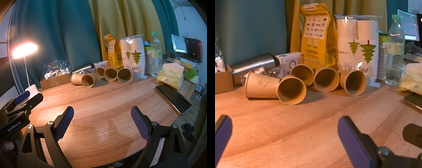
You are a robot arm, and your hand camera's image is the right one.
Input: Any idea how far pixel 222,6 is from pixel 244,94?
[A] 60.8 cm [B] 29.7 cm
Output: B
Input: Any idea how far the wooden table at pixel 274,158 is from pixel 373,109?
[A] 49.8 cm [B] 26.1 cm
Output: B
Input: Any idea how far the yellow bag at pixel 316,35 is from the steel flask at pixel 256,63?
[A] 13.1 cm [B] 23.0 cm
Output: B
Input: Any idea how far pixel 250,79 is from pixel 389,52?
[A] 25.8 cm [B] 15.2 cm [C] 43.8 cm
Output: C
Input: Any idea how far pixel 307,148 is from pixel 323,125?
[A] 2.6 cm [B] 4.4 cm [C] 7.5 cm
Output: C
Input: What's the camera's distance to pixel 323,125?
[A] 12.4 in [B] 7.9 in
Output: A
